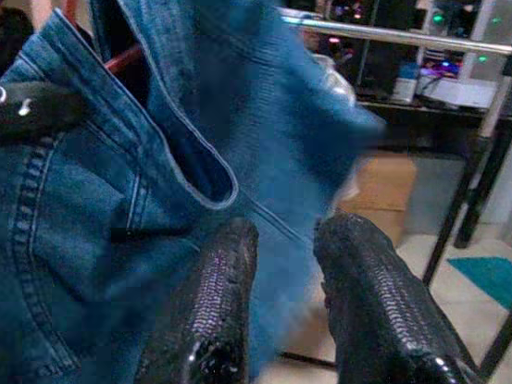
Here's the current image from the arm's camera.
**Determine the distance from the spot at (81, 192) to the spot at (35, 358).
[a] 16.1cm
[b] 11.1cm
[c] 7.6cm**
b

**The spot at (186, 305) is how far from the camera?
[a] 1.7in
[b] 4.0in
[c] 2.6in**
c

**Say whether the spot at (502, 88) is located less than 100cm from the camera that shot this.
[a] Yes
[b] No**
a

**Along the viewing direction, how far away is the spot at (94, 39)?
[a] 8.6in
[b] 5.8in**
a

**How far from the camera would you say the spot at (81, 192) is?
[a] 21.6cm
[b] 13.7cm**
a

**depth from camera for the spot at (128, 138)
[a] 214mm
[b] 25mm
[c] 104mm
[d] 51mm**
a

